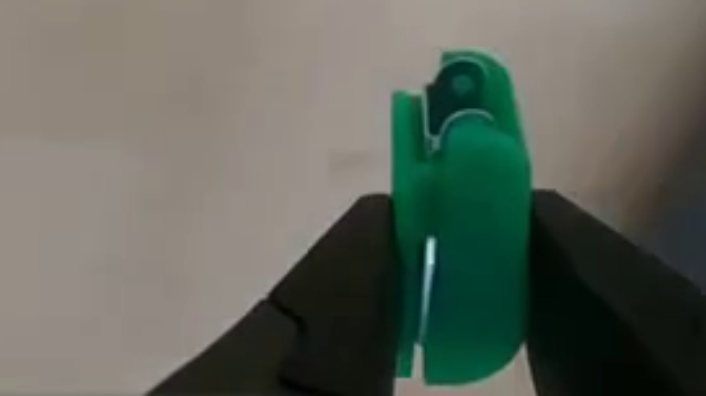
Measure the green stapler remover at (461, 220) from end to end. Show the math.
True size ≈ 4.0 cm
Edges: (461, 53), (461, 384)
Apparent size = 384 - 53 = 331 px
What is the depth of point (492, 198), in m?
0.091
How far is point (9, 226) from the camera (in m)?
0.208
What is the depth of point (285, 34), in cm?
21.4
